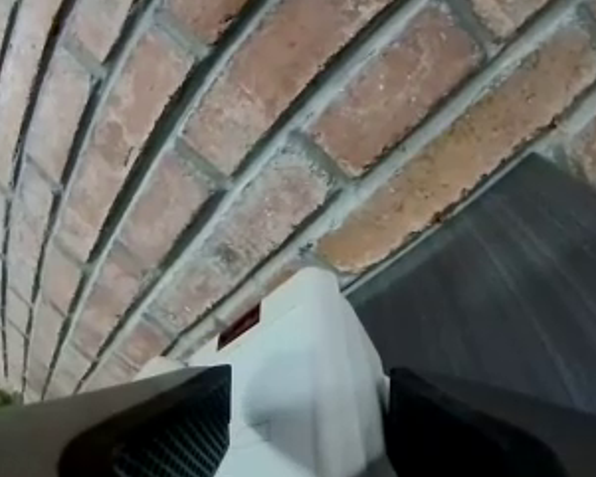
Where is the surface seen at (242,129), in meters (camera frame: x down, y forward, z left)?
(-0.073, 0.193, 0.038)

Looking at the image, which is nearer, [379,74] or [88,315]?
[379,74]

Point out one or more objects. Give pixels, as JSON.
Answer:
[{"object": "telephone", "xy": [294, 420]}]

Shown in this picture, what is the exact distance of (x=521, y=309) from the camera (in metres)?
0.111

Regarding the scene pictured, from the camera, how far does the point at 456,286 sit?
154 mm

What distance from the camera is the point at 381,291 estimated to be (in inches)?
8.21

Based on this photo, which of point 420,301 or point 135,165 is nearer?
point 420,301

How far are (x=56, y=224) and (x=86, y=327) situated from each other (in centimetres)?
16.3

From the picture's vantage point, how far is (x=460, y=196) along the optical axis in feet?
0.624

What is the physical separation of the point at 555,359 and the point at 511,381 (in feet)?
0.062

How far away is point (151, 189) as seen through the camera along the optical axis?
22.7cm

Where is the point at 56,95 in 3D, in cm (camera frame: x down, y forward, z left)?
(-11.7, 19.6, 20.2)

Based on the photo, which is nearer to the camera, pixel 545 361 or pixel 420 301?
pixel 545 361

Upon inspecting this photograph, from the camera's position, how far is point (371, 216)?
0.689 ft

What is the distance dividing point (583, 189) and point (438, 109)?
95mm

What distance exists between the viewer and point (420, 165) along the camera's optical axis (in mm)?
185

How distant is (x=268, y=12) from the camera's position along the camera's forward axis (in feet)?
0.500

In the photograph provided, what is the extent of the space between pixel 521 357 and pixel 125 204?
0.944ft
